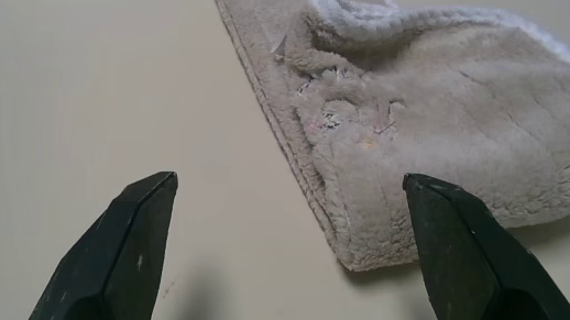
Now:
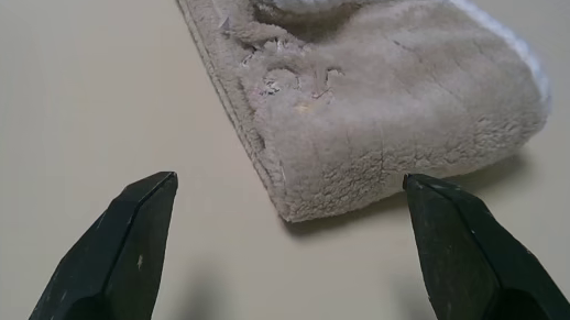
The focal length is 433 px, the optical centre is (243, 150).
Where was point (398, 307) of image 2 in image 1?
out of view
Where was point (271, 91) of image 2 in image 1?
[330, 125]
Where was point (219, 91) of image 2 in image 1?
[271, 120]
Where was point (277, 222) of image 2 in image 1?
[335, 266]
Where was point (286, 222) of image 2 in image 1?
[347, 270]
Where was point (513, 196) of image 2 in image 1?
out of view
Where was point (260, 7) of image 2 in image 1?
[319, 33]
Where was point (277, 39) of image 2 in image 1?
[336, 67]
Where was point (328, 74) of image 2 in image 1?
[390, 106]
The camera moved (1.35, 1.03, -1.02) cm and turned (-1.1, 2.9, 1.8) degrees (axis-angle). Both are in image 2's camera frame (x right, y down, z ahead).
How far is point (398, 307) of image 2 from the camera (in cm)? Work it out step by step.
Match in image 1: out of view, so can't triangulate
Estimated depth ≈ 14.4 cm
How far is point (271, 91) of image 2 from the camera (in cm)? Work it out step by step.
Match in image 1: (330, 125)
Lens distortion: small
Without the rotation = (330, 125) rotated by (1.1, -2.9, -1.8) degrees = (307, 115)
Disparity in x = 307 - 271 = 36 px
Pixels from centre = 307 - 243 = 64 px
Depth = (focal length · move right - pixels from centre · move ahead) / disparity = (433 · 1.35 - 64 · (-1.02)) / 36 = (584.55 - (-65.28)) / 36 = 649.83 / 36 = 18.1 cm
